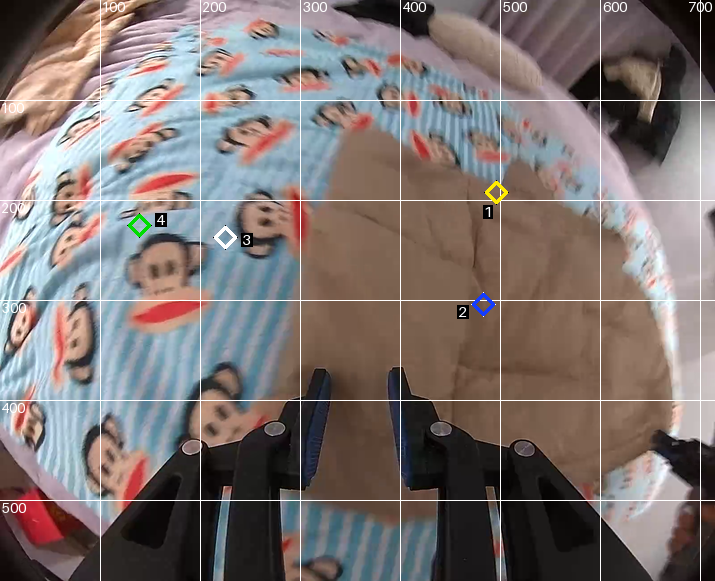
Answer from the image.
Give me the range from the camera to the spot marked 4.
17.6cm

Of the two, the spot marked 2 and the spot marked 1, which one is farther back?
the spot marked 1

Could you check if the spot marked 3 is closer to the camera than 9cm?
no

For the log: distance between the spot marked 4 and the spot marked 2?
29.7cm

